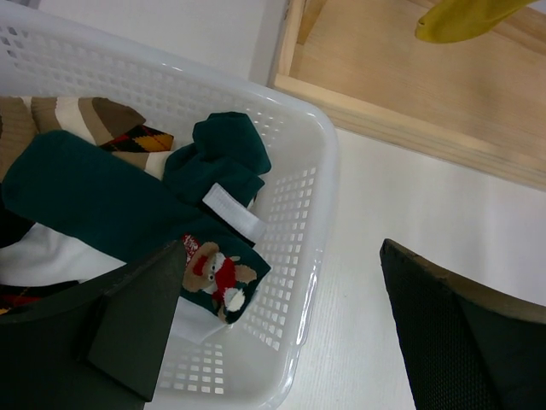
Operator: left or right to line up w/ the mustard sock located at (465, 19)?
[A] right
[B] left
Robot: [A]
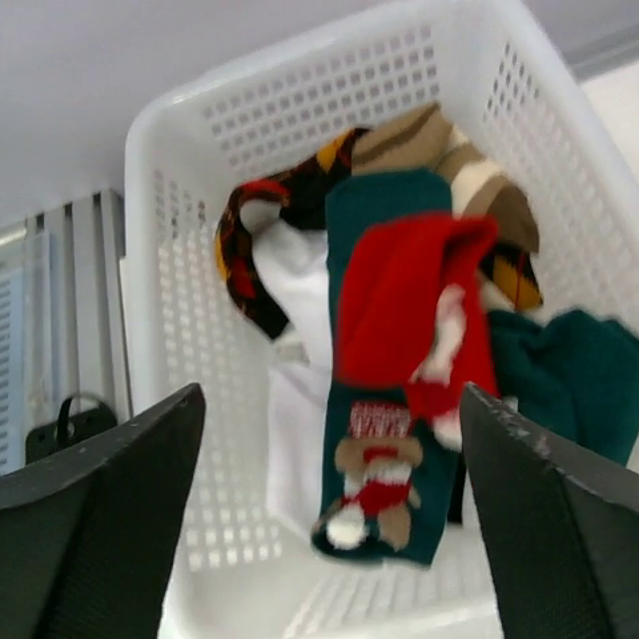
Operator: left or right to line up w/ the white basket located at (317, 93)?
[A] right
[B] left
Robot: [B]
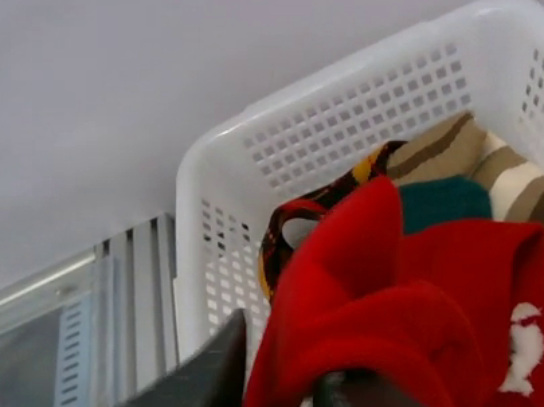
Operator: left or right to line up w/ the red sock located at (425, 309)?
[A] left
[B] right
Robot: [B]
